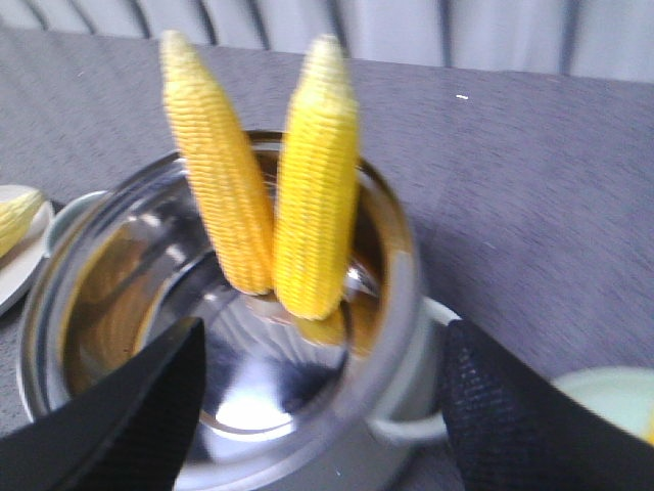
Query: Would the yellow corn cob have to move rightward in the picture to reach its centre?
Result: yes
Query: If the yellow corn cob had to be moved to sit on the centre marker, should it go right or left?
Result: right
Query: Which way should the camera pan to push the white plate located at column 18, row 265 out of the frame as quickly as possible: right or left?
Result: right
